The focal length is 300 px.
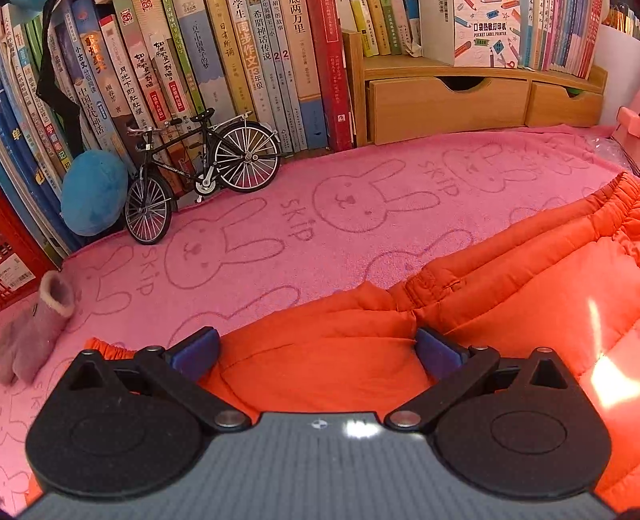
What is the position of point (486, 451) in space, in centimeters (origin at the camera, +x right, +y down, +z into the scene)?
(3.3, 3.8, 4.3)

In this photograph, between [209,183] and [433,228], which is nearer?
[433,228]

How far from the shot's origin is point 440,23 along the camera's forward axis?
21.4 centimetres

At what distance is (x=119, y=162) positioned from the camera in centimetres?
21.2

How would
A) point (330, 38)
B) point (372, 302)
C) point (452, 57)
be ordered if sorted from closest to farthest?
point (372, 302), point (330, 38), point (452, 57)

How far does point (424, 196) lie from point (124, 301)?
267 mm

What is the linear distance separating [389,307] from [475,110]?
273 mm

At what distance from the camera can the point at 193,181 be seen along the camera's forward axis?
0.256m

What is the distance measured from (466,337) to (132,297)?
0.771 ft

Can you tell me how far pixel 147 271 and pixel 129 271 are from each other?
0.023 m

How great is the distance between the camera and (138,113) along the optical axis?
21.5 centimetres

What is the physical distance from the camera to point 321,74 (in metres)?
0.249

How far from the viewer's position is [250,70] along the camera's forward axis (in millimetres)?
236

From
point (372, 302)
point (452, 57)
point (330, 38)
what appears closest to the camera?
point (372, 302)

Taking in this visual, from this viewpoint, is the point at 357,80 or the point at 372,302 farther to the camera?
the point at 357,80

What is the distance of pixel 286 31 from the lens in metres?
0.215

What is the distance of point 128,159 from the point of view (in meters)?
0.233

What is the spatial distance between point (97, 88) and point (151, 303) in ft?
0.661

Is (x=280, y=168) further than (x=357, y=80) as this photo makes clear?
Yes

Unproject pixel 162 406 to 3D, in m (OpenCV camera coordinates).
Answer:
(-0.038, 0.035, 0.059)

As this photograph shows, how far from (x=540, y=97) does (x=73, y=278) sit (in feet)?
1.954

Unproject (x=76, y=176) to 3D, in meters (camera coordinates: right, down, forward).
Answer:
(-0.202, -0.069, 0.181)

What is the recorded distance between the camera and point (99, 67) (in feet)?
0.551
